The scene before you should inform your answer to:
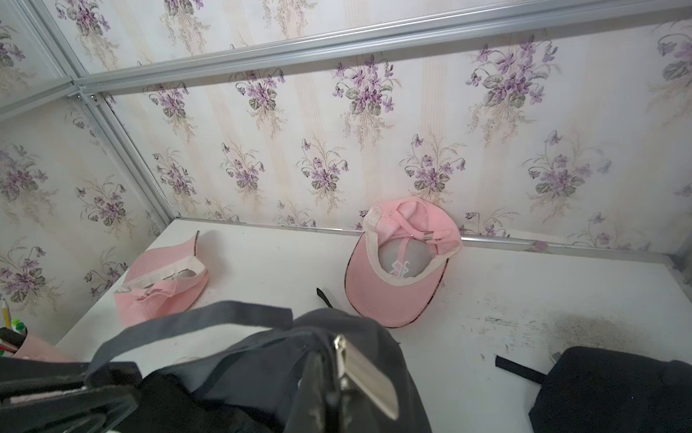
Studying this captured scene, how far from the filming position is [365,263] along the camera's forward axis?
0.56 meters

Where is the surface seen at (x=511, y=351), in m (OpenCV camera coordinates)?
(0.247, 0.190, 0.452)

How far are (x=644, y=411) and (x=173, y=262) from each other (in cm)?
80.1

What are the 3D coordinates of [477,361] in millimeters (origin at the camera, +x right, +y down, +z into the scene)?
(195, 202, 448)

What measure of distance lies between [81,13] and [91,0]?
1.75 inches

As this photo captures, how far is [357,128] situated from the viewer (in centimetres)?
56.5

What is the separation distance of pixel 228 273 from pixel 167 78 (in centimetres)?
40.5

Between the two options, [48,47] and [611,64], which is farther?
[48,47]

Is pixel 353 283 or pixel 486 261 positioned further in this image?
pixel 486 261

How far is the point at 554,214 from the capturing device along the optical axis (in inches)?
22.85

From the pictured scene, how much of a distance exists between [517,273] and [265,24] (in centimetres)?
62.1

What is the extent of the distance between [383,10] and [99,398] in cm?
51.2

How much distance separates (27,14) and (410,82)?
2.528 ft

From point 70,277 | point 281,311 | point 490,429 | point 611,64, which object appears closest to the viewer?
point 281,311

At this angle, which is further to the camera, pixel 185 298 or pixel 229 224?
pixel 229 224

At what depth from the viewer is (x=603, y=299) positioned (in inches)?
19.47

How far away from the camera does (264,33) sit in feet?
1.61

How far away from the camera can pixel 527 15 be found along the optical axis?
14.64 inches

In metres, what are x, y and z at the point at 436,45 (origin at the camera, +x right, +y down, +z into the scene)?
(0.142, -0.254, 0.450)

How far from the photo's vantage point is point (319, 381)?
80 mm

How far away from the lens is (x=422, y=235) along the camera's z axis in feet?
2.01

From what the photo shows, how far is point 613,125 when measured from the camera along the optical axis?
1.512ft

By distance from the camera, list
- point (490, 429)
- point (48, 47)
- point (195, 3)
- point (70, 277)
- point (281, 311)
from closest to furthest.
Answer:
point (281, 311)
point (490, 429)
point (195, 3)
point (48, 47)
point (70, 277)
